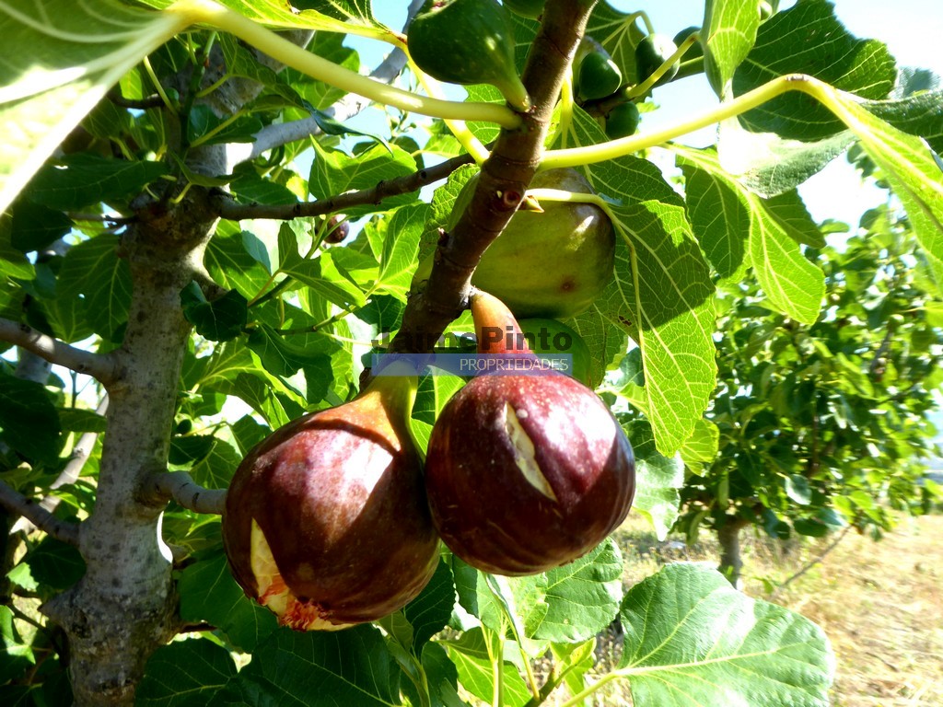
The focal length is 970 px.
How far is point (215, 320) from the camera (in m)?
0.353
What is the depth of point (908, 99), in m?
0.236
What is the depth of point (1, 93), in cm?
17.5
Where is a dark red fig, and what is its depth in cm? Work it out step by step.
Location: (524, 465)
Opposite edges: (487, 295), (544, 570)
Apparent size = √((544 − 487)² + (570 − 295)²) = 281 px
Real size ≈ 6.3 cm
Distance = focal length × real size / apparent size = 970 × 6.3 / 281 = 21.7 cm
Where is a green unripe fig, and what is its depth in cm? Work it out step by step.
Location: (544, 251)
Opposite edges: (413, 282), (614, 237)
Apparent size = √((614 − 413)² + (282 − 237)²) = 206 px
Real size ≈ 5.8 cm
Distance = focal length × real size / apparent size = 970 × 5.8 / 206 = 27.3 cm
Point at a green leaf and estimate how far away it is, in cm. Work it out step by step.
Location: (664, 315)
Opposite edges: (646, 202), (682, 443)
Apparent size = √((682 − 646)² + (443 − 202)²) = 244 px
Real size ≈ 7.6 cm
Distance = focal length × real size / apparent size = 970 × 7.6 / 244 = 30.2 cm
